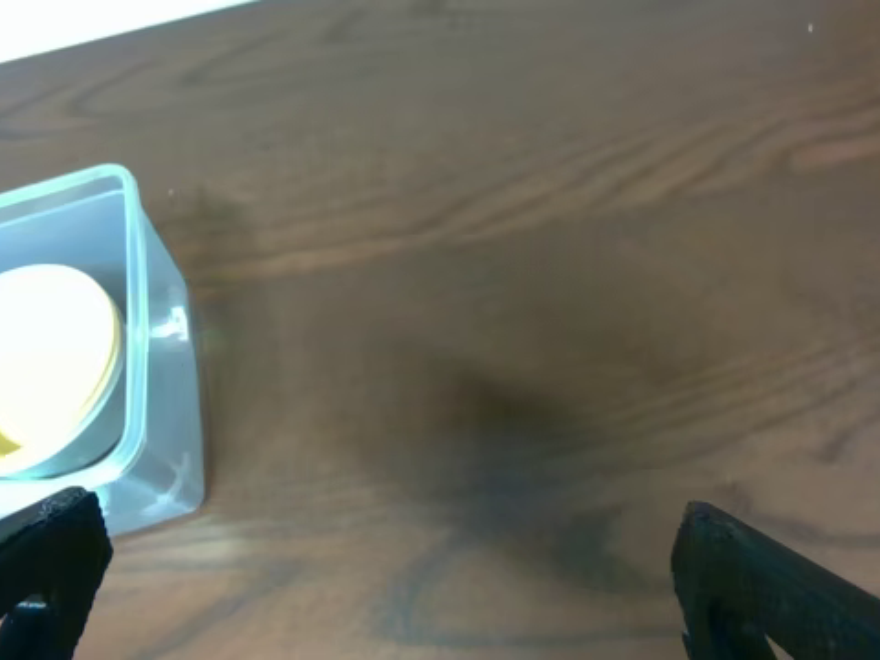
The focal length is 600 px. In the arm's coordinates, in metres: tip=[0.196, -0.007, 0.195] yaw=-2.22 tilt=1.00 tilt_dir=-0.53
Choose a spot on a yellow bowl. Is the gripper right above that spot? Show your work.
Yellow bowl: at (13, 363)
Where the gripper would land: (467, 648)
Error right in the picture: about -0.242 m
Error up in the picture: about 0.139 m
Picture right, in the arm's axes = (cos(yaw), sin(yaw)) = (cos(-2.22), sin(-2.22)) = (-0.605, -0.797)
Picture up, in the arm's axes = (-sin(yaw), cos(yaw)) = (0.797, -0.605)
Move = error right * picture right + error up * picture up = -0.242 * (-0.605, -0.797) + 0.139 * (0.797, -0.605) = (0.257, 0.109) m
Goal = tip + move = (0.196, -0.007) + (0.257, 0.109) = (0.453, 0.102) m
Distance to move = sqrt(0.257^2 + 0.109^2) = 0.279 m
Lined up (within 0.02 m)? 0.279 >= 0.02, so no
